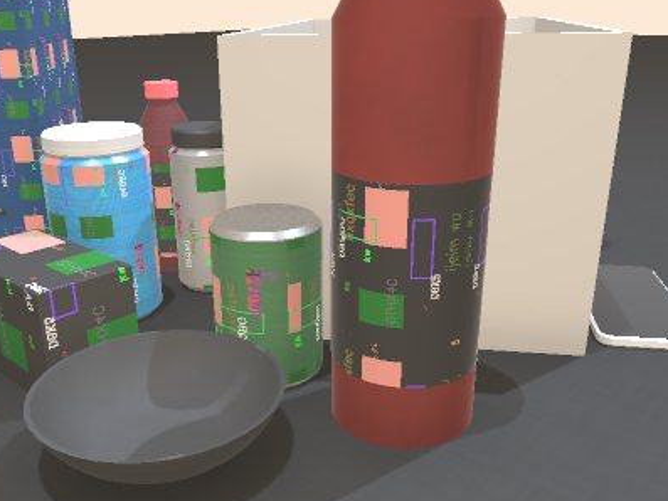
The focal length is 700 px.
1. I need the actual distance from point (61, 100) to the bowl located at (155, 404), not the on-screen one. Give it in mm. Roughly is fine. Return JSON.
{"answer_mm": 336}
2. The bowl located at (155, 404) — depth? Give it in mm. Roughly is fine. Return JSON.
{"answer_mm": 437}
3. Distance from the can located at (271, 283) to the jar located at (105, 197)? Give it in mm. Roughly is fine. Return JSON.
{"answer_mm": 166}
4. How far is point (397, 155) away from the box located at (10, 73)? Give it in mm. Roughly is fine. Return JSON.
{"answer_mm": 346}
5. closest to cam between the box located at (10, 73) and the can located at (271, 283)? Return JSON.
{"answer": "can"}
